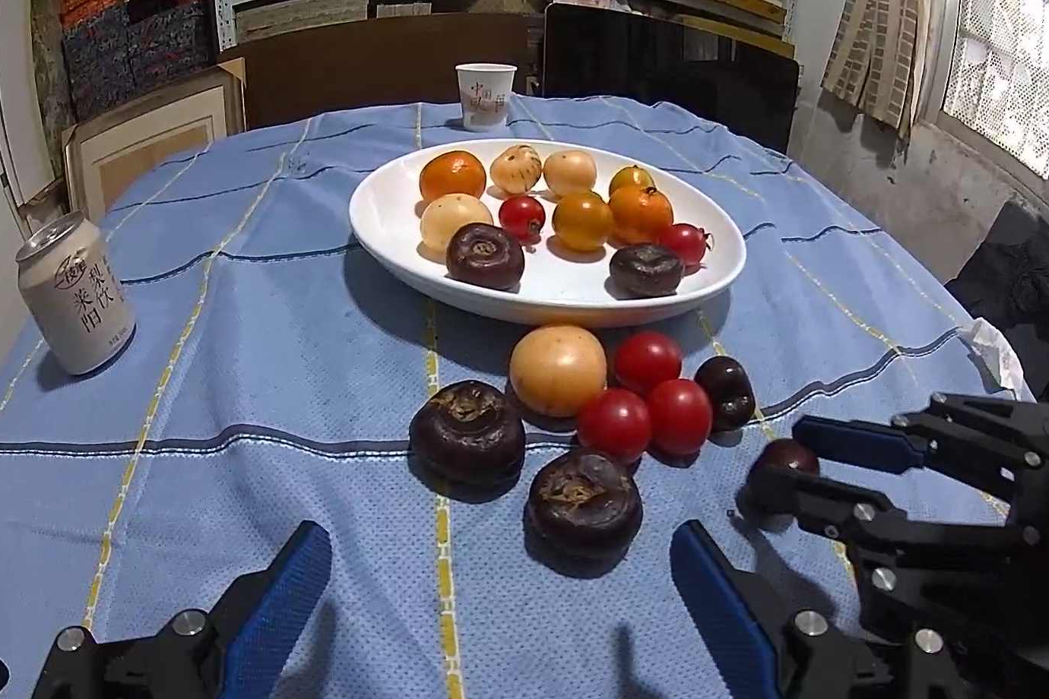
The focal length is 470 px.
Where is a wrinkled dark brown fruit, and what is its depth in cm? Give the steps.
Pixel: (483, 257)
Edges: (448, 245), (523, 265)
Size in pixels = sqrt((523 - 448)**2 + (265 - 245)**2) = 78 px
Actual size ~ 4.1 cm
Depth = focal length * actual size / size in pixels = 470 * 4.1 / 78 = 24.7 cm
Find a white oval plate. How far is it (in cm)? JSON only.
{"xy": [563, 284], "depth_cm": 25.8}
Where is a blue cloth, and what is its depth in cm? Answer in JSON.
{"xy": [115, 497], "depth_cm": 15.8}
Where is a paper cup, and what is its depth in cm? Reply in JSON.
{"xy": [483, 81], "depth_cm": 44.6}
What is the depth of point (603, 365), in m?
0.20
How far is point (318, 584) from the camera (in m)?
0.11
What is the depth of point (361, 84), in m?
1.05
